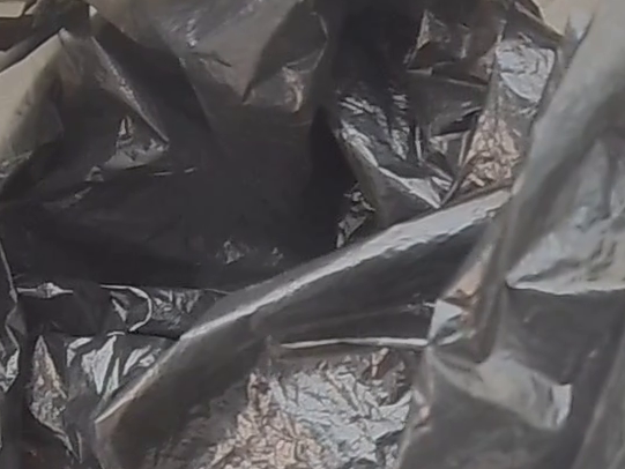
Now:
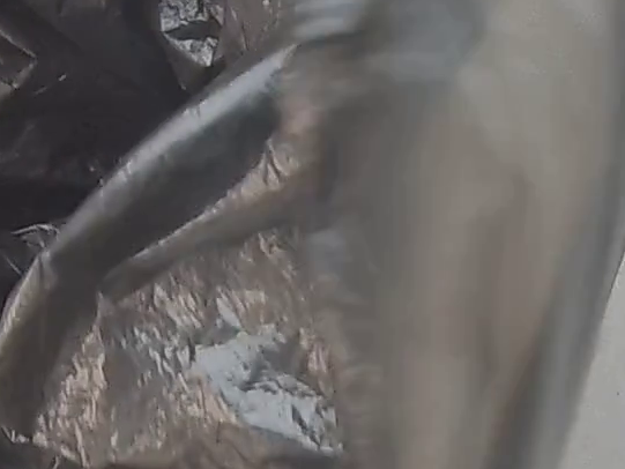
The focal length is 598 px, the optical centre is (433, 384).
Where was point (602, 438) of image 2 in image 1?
out of view
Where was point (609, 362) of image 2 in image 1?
out of view
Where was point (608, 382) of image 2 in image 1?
out of view
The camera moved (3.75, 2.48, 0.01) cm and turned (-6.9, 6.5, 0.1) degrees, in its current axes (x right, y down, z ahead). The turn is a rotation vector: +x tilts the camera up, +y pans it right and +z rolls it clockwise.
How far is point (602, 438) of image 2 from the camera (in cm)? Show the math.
Same point in image 1: out of view, so can't triangulate
Estimated depth ≈ 33.1 cm
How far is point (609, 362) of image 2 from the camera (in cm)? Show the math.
Same point in image 1: out of view, so can't triangulate
Estimated depth ≈ 32.1 cm
